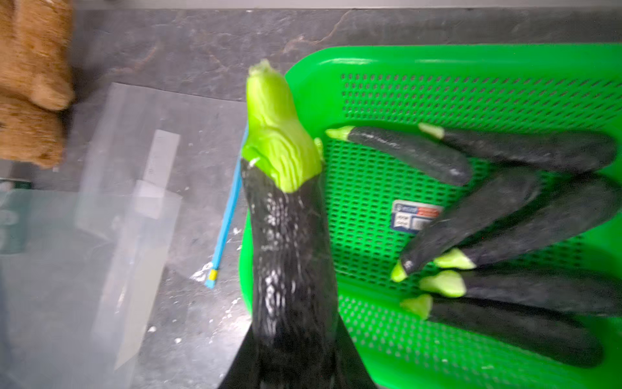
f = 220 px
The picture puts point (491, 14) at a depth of 26.9 cm.
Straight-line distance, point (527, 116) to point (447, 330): 21.0 cm.
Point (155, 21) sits 41.4 cm from the camera.
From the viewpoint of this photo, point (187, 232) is 34.5 cm away.
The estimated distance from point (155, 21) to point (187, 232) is 38.3 cm.
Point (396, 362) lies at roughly 19.0 cm from the camera.
